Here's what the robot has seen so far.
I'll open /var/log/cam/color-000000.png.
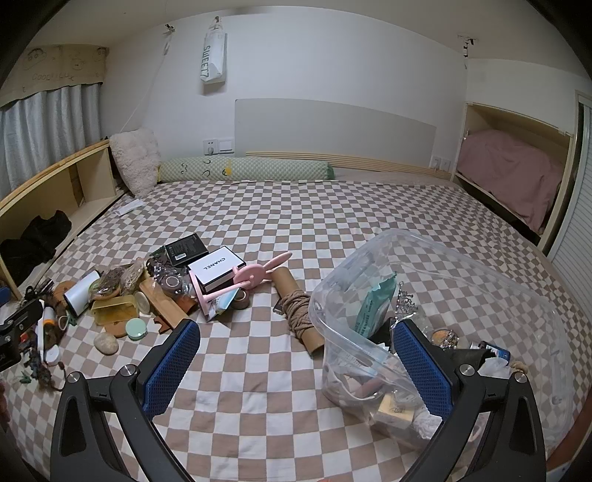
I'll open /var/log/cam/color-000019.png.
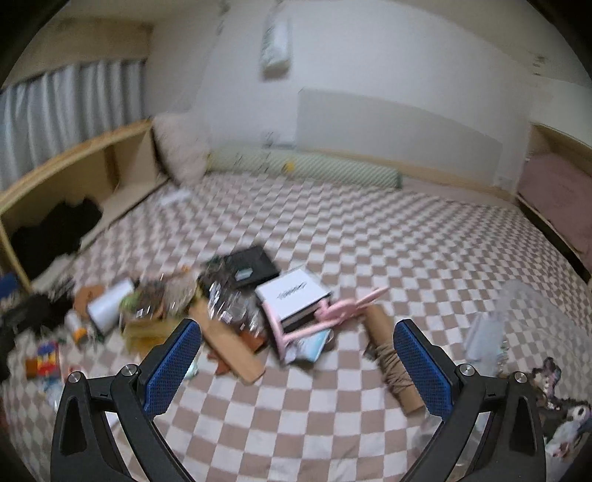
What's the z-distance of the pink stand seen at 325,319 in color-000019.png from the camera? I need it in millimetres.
Roughly 368mm
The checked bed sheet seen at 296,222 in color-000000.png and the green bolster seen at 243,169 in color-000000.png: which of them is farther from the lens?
The green bolster
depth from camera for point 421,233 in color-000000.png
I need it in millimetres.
Roughly 744mm
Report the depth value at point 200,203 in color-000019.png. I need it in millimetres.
Roughly 755mm
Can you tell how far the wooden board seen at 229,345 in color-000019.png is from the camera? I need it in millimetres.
Roughly 344mm
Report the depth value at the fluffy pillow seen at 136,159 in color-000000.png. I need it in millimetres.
Roughly 790mm
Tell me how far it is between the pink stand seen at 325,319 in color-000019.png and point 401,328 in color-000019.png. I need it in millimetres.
Roughly 277mm
